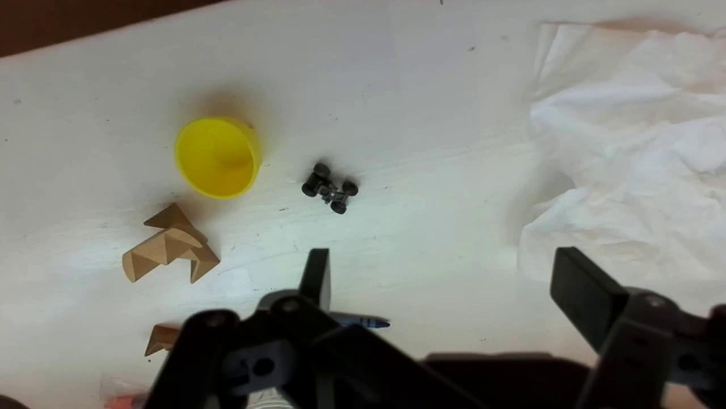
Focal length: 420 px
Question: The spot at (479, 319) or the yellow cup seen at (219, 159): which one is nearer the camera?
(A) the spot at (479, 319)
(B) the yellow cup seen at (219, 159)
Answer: (B) the yellow cup seen at (219, 159)

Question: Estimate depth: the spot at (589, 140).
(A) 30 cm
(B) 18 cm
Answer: (A) 30 cm

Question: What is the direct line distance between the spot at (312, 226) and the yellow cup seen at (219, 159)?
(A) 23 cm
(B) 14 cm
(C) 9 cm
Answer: (C) 9 cm

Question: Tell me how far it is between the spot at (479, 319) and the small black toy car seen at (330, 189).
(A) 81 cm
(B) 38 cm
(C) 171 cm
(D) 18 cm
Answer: (D) 18 cm

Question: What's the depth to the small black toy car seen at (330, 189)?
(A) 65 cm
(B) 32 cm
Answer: (B) 32 cm

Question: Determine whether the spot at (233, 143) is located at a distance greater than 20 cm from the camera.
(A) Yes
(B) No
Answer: (A) Yes

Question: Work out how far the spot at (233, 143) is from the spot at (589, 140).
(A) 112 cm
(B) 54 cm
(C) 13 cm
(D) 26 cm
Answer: (D) 26 cm

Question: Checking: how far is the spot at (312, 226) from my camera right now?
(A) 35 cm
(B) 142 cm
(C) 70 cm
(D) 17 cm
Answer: (A) 35 cm

